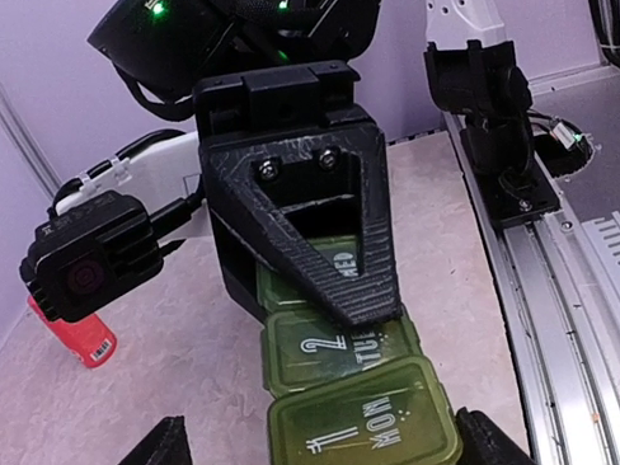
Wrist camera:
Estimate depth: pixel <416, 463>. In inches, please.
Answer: Depth: 3.3in.
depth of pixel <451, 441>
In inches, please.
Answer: Maybe 3.4in.
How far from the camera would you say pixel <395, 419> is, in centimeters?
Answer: Roughly 9.3cm from the viewpoint.
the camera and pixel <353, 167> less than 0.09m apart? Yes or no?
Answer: no
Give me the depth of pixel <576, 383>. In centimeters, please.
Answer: I'd say 24.7cm.
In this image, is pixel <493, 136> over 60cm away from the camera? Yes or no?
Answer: no
